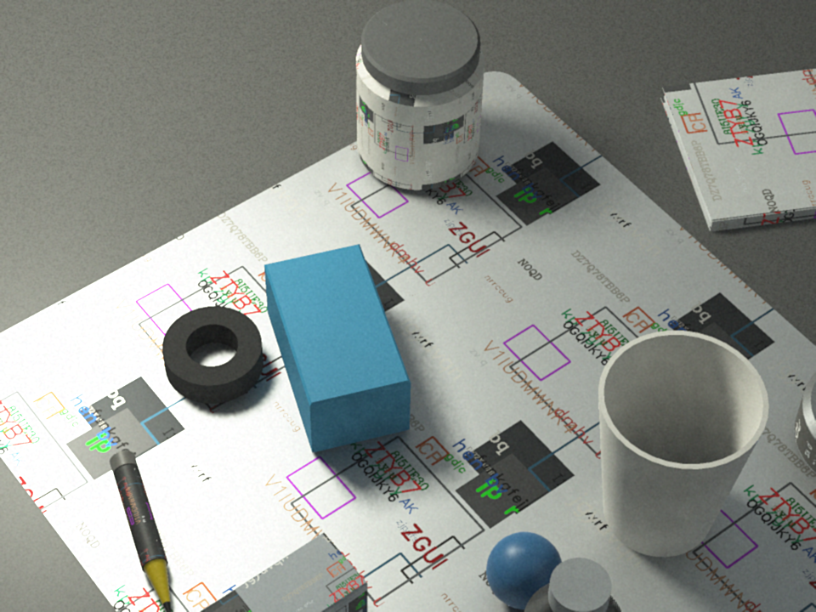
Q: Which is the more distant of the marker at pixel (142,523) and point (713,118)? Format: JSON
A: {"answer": "point (713,118)"}
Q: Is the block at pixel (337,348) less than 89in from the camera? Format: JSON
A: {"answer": true}
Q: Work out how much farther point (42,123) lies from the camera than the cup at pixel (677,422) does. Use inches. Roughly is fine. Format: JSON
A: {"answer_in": 8}
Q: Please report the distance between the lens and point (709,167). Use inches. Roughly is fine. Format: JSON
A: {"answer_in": 48}
